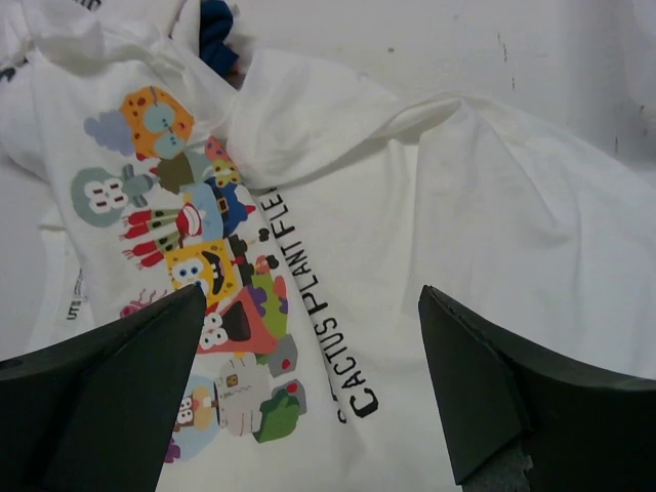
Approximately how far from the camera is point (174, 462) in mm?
327

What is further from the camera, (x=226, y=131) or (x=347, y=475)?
(x=226, y=131)

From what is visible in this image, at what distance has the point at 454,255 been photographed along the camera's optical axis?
33.2 cm

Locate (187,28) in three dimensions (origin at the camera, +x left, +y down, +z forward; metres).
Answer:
(0.139, -0.220, 0.390)

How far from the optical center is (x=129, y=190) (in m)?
0.368

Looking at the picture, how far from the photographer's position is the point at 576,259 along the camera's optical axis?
0.309m

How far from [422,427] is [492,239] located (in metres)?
0.159

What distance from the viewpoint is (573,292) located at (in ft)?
0.993

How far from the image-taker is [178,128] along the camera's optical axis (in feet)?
1.188

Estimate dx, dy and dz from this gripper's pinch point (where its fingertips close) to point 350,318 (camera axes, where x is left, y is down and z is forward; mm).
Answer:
(-24, 38, 184)

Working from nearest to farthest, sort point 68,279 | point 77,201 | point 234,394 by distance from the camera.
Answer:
point 234,394 < point 77,201 < point 68,279

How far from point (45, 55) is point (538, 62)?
452mm

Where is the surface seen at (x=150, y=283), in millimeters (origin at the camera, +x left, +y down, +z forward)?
(163, 28, 365)

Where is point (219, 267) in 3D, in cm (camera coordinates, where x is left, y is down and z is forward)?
(9.6, 1.3, 35.5)

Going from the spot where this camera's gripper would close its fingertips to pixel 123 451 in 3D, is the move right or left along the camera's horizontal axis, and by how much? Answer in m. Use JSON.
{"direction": "left", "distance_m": 0.041}

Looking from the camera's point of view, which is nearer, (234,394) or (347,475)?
(347,475)

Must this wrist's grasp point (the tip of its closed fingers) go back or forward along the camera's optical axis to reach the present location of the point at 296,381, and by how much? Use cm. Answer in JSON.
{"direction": "forward", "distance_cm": 16.4}

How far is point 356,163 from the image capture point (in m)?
0.379

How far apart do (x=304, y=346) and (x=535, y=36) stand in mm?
359

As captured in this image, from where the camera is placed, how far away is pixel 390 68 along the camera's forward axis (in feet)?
1.326

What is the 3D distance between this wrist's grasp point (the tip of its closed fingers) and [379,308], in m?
0.190

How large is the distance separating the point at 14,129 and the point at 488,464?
474 mm

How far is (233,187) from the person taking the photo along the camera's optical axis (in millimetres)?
357

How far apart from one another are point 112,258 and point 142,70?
0.172 m

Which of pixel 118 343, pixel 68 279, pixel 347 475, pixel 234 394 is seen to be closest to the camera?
pixel 118 343

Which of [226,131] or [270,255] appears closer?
[270,255]

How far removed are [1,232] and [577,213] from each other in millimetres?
594
